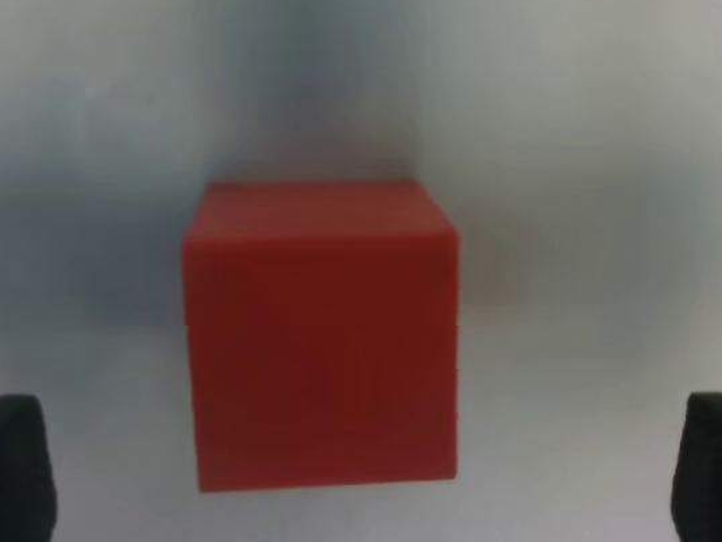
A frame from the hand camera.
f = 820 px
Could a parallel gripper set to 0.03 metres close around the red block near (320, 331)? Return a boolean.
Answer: False
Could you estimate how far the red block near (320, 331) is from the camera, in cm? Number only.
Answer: 12.8
